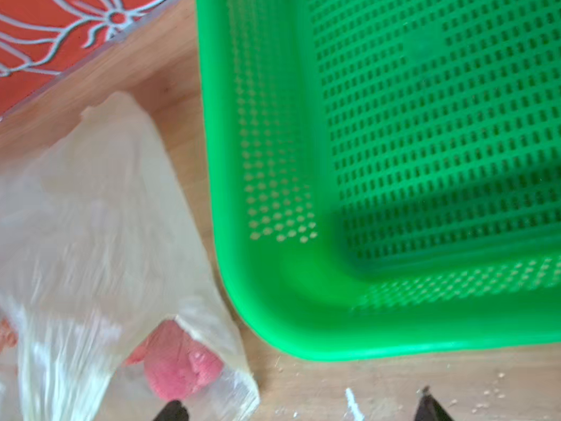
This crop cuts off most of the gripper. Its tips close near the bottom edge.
The gripper is lined up with the green basket at 518,125 once it moves 0.138 m to the right and 0.032 m up.
